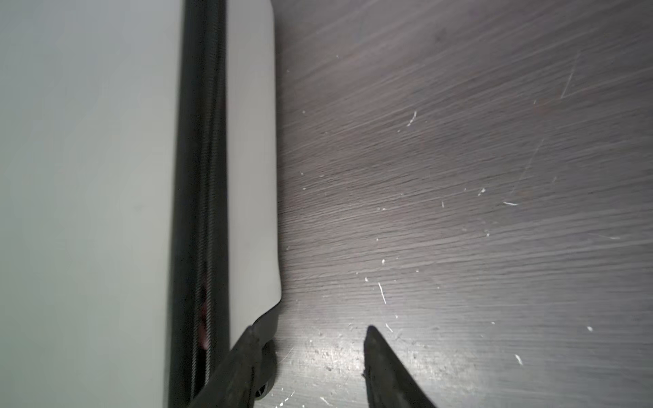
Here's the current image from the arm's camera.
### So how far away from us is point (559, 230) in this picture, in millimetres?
approx. 144 millimetres

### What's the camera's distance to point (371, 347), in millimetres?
approx. 86 millimetres

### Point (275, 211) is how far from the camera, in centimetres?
approx. 23 centimetres

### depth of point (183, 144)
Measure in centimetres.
approx. 12 centimetres

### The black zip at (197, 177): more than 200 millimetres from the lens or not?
nope

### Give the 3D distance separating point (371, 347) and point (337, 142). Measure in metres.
approx. 0.16 metres

